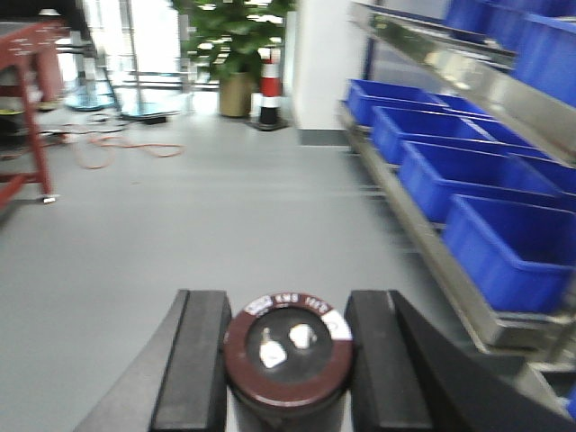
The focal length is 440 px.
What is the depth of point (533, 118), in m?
0.932
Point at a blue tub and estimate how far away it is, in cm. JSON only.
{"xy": [481, 234], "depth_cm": 112.9}
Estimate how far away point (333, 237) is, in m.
2.075
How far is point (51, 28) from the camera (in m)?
2.015
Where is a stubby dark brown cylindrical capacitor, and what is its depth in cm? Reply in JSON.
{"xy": [286, 342], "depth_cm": 10.0}
